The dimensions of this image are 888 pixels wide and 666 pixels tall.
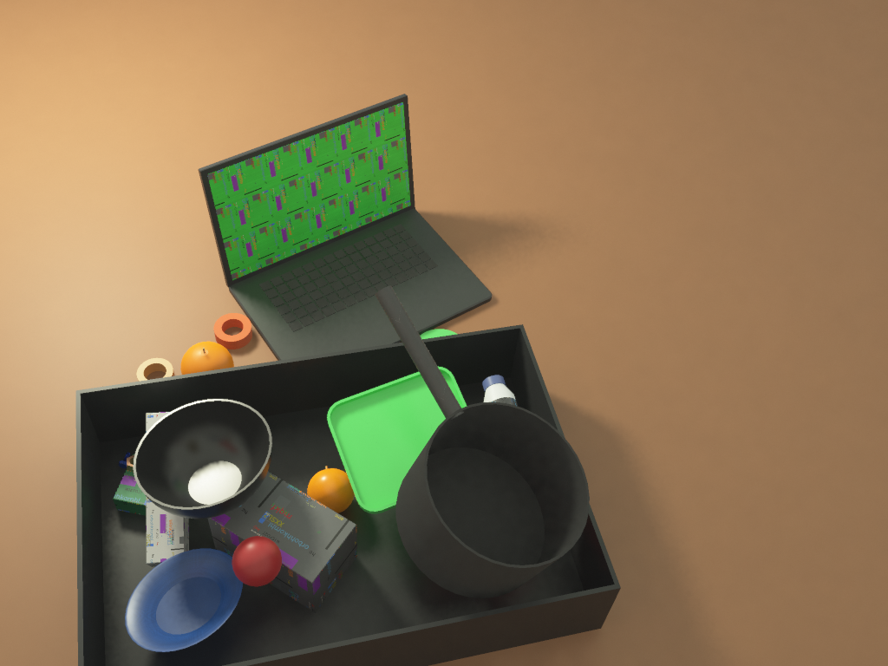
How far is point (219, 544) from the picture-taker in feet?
4.001

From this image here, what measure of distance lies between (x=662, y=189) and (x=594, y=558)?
795mm

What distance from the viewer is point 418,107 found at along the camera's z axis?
6.014 ft

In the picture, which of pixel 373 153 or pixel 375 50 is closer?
pixel 373 153

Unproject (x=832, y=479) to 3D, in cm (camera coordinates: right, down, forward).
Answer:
(55.1, 20.8, 137.2)

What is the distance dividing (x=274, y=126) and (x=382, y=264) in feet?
1.326

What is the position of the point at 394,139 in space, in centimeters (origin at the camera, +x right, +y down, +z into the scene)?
(-7.9, -30.7, 153.5)

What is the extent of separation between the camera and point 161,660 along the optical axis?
1149 millimetres

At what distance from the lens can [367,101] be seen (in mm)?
1836

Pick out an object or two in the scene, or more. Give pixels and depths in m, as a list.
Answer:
- ball (257,561): 1.093 m

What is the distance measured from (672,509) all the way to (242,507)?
0.577 metres

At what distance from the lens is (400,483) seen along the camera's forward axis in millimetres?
1221

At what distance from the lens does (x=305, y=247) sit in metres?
1.554

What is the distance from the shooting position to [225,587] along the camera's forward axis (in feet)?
3.741

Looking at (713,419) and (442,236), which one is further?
(442,236)

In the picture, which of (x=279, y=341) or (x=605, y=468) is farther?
(x=279, y=341)

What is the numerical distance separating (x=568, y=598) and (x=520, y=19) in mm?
1342

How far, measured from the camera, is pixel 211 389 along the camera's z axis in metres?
1.296
